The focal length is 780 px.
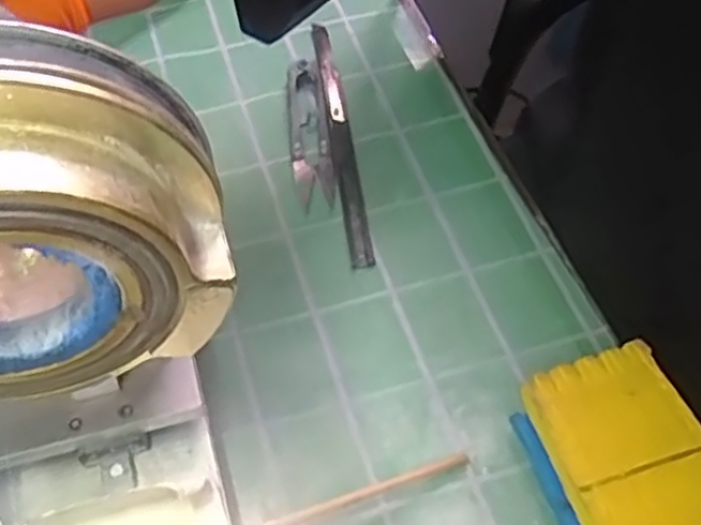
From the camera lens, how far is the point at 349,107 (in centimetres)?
43.4

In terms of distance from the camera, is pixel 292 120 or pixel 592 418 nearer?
pixel 592 418

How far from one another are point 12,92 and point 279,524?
0.188 meters

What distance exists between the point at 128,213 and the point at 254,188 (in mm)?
232

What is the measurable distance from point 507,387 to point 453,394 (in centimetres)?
2.4

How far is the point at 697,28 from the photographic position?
0.409 m

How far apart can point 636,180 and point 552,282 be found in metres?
0.100

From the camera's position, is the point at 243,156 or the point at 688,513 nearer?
the point at 688,513

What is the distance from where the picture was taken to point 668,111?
42.5 centimetres

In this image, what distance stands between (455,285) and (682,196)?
0.470 feet

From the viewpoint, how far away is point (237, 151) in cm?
41.9

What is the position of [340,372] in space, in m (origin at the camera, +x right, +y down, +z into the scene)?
(-0.005, 0.049, 0.349)

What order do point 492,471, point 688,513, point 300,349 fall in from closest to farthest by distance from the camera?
point 688,513 < point 492,471 < point 300,349

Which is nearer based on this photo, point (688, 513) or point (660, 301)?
point (688, 513)

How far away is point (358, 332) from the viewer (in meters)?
0.359

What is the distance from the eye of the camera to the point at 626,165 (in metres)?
0.439

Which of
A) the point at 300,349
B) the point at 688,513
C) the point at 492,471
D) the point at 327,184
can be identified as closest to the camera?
the point at 688,513

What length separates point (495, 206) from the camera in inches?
15.73

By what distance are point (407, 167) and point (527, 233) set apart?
0.070 metres

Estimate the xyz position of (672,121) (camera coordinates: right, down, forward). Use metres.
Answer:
(0.168, -0.074, 0.424)

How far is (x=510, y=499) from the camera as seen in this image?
0.316 m

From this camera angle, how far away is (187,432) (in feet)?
1.004

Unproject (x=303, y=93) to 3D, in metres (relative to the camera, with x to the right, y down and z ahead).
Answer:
(-0.027, -0.096, 0.441)
